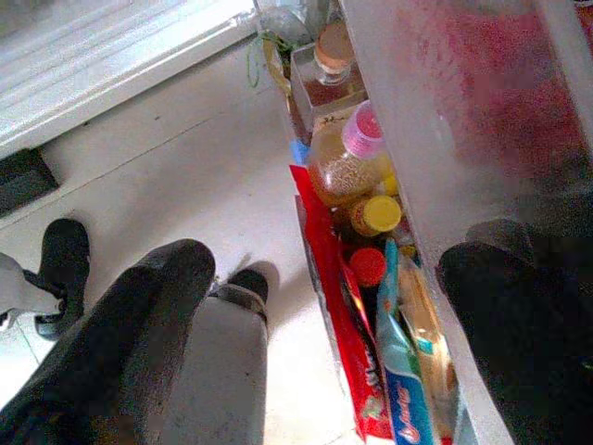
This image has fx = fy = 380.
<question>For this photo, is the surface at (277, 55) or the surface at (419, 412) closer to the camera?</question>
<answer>surface at (419, 412)</answer>
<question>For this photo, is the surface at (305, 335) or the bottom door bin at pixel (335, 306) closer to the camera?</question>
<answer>bottom door bin at pixel (335, 306)</answer>
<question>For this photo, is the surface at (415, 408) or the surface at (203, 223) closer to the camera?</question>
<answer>surface at (415, 408)</answer>
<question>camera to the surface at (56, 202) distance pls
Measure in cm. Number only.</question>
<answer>59.7</answer>
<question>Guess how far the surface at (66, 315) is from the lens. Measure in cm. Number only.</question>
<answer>56.5</answer>
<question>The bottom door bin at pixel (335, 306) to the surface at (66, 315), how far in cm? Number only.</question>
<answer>44.4</answer>
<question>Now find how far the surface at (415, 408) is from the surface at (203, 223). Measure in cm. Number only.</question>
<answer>41.9</answer>
